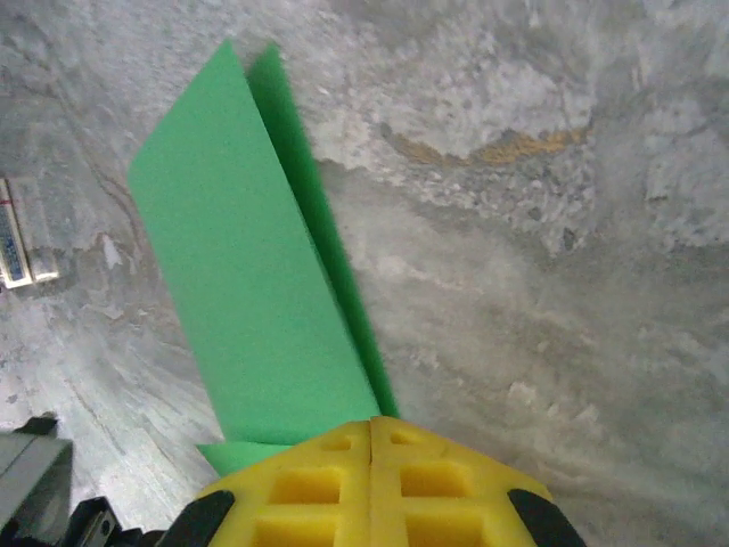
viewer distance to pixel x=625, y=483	7.4 cm
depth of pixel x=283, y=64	10.6 cm
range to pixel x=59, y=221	27.6 cm
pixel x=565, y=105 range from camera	6.7 cm
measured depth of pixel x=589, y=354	7.3 cm
